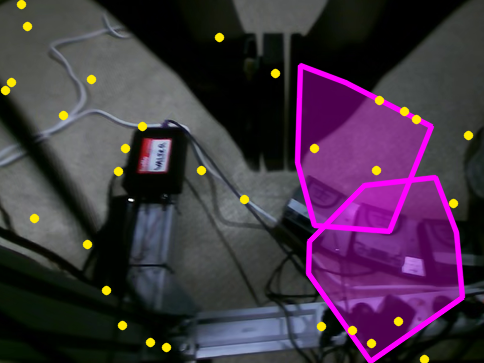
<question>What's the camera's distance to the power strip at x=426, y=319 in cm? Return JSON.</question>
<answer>{"answer_cm": 44.4}</answer>
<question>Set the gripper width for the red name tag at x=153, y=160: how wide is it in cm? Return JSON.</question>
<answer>{"answer_cm": 5.8}</answer>
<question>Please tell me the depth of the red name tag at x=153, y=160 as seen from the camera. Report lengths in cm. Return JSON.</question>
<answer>{"answer_cm": 59.1}</answer>
